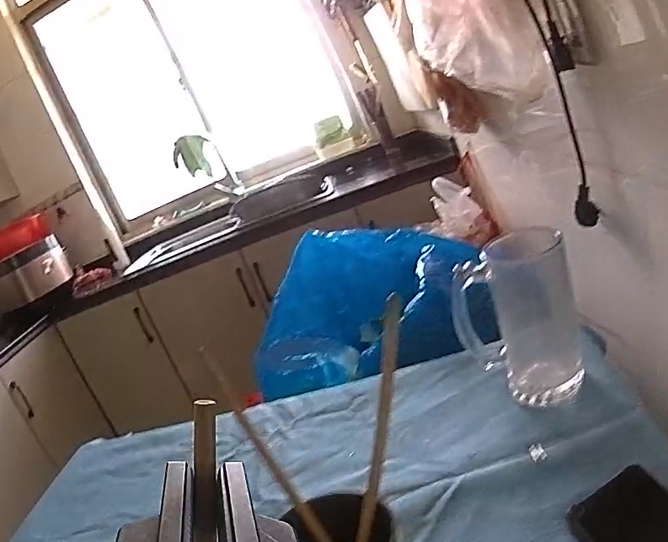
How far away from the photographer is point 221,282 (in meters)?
1.563

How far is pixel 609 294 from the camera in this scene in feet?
2.249

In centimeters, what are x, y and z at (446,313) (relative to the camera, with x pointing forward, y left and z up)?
(67.9, -15.2, -5.2)

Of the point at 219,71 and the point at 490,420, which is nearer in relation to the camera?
the point at 490,420

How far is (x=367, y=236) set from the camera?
2.841ft

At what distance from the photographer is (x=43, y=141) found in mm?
1950

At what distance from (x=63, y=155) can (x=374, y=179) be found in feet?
4.433

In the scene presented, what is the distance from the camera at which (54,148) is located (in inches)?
77.23

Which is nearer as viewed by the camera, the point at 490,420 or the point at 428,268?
the point at 490,420

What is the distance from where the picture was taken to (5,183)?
1.930 m

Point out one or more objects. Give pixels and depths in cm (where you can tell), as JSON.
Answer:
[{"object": "blue plastic bag", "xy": [364, 298], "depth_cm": 88.1}, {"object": "clear glass mug", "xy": [530, 320]}]

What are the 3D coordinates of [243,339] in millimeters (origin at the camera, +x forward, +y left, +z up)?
(1616, 285, -218)

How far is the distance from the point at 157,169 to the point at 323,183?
0.830 m

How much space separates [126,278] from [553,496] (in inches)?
59.52

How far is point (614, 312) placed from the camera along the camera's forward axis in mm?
683

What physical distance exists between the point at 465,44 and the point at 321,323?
1.627 feet

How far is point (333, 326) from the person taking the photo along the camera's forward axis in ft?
2.842

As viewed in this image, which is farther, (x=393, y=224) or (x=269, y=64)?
(x=269, y=64)
